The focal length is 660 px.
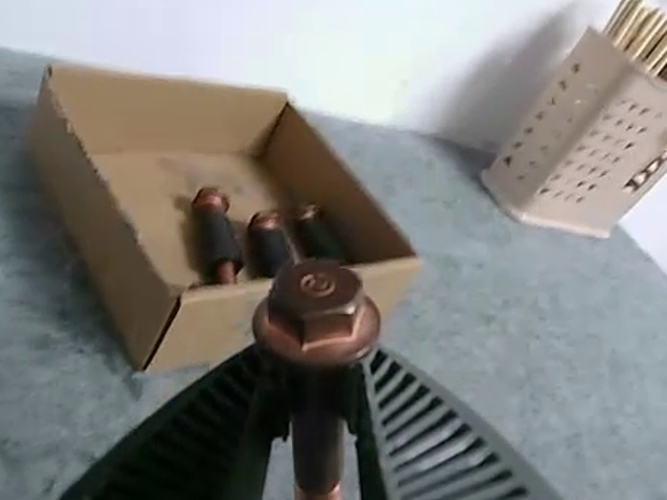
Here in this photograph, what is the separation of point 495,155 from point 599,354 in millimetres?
280

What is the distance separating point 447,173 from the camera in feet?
1.968

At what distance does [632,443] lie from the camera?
41.5 cm

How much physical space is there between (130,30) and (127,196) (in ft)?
0.490

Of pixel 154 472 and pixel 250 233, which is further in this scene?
pixel 250 233

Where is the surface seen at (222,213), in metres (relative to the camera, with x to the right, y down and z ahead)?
(-0.062, -0.020, 0.368)

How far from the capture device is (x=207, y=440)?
3.84 inches

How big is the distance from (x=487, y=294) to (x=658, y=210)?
57.8 cm

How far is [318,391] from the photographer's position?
111 mm

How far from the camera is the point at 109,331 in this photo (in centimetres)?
28.9

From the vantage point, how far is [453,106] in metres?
0.632

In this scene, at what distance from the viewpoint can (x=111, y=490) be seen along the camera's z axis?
8.6 cm

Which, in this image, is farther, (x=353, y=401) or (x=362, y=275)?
(x=362, y=275)

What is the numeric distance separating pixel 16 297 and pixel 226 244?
0.105 metres

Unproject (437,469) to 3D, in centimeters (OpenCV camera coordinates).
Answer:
(1.4, 2.9, 8.7)

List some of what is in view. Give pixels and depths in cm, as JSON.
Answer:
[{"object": "copper bolt", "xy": [315, 314], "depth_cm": 10.3}]

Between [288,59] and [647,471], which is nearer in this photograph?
[647,471]

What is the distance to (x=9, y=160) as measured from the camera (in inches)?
13.34
